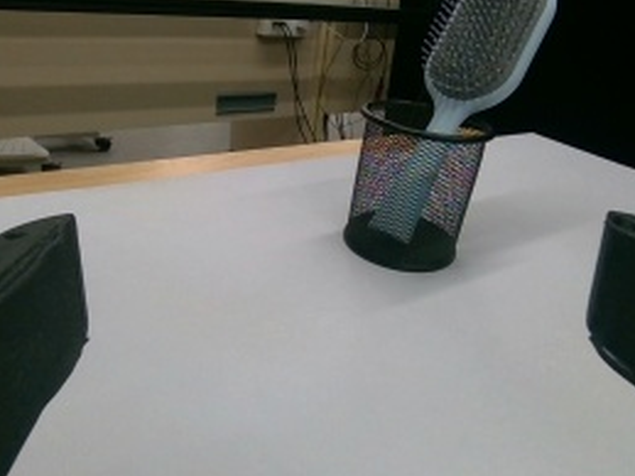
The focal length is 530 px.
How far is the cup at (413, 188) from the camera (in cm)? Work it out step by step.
Real span ≈ 7.5 cm
Edge pixels: (360, 172), (468, 205)
Apparent span = √((468 − 360)² + (205 − 172)²) = 113 px
Distance from the camera = focal length × real span ÷ apparent span = 530 × 7.5 ÷ 113 = 35.2 cm
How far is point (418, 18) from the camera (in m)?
1.512
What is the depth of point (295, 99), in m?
1.771
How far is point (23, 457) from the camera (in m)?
0.205
